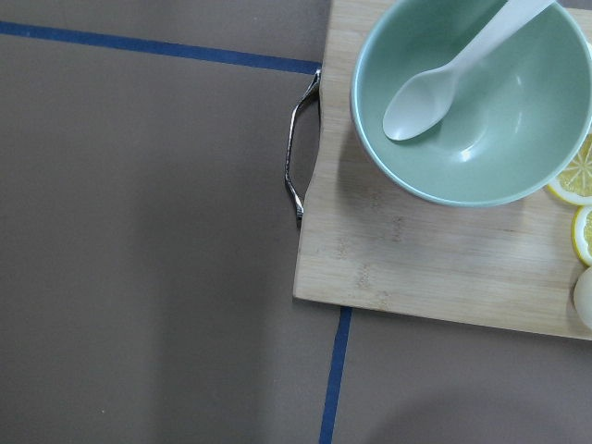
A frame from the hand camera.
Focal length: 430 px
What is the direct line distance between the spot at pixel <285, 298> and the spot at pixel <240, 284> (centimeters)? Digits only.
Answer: 3.8
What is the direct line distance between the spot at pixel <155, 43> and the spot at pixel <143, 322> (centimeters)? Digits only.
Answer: 22.6
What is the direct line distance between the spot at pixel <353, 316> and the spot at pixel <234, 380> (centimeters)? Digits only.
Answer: 11.0
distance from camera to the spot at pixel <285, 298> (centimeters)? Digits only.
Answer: 34.2
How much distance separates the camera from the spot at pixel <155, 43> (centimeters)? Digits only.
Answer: 34.4
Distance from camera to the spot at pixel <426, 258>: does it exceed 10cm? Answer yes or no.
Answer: Yes.
